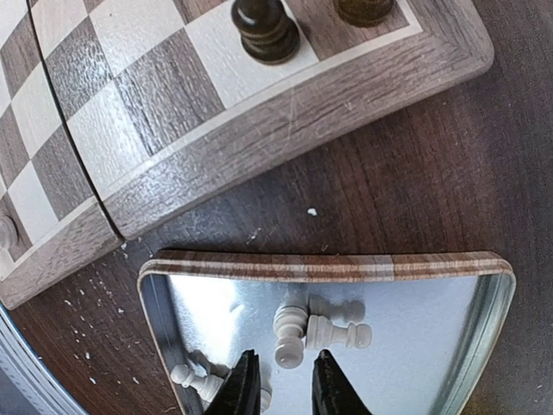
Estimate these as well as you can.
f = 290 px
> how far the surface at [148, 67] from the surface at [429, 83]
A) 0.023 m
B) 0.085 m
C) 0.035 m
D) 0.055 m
B)
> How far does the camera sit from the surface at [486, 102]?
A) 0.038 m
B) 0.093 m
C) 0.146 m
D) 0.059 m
B)
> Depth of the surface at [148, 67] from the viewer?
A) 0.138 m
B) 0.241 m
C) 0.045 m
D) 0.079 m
D)
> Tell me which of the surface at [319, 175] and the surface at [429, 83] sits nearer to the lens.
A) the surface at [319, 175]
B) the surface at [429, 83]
B)
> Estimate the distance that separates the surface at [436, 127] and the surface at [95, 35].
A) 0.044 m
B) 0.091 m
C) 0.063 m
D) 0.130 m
D)
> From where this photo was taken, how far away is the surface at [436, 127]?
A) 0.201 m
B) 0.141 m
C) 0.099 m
C)
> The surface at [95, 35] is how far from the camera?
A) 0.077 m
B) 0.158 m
A)
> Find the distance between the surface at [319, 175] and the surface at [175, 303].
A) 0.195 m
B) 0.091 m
B)
